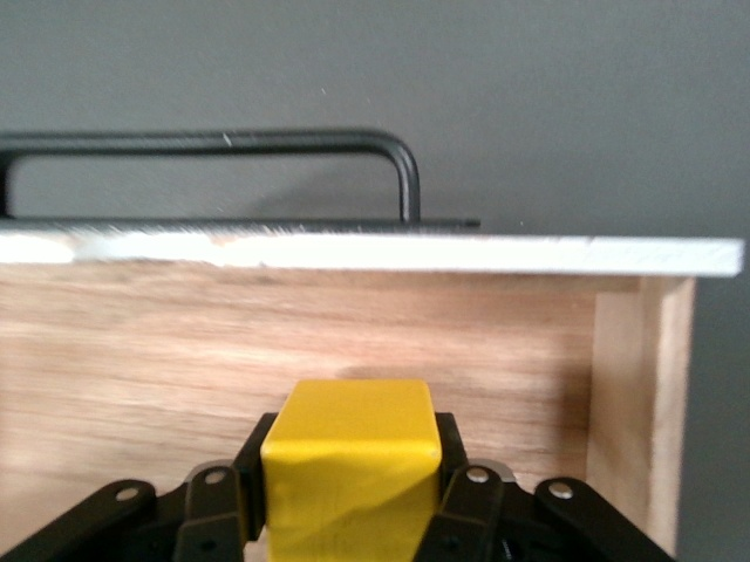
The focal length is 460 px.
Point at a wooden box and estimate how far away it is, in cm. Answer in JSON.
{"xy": [149, 348], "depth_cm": 21.0}
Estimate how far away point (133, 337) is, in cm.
21.0
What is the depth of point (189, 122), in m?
0.291
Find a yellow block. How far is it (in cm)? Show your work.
Pixel: (349, 453)
Edges: (264, 470), (437, 470)
Size in pixels = 437 - 264 = 173 px
Actual size ≈ 4.7 cm
Depth = focal length * actual size / size in pixels = 460 * 4.7 / 173 = 12.5 cm
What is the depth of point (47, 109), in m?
0.294
